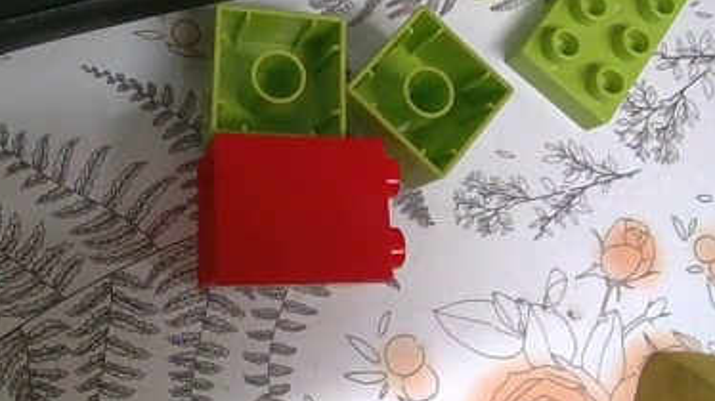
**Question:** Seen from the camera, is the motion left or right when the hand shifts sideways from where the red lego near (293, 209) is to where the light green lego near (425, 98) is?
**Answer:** right

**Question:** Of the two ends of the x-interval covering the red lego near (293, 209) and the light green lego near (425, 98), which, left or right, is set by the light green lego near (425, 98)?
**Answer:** right

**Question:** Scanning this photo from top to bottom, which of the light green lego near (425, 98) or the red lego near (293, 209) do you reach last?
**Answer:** the red lego

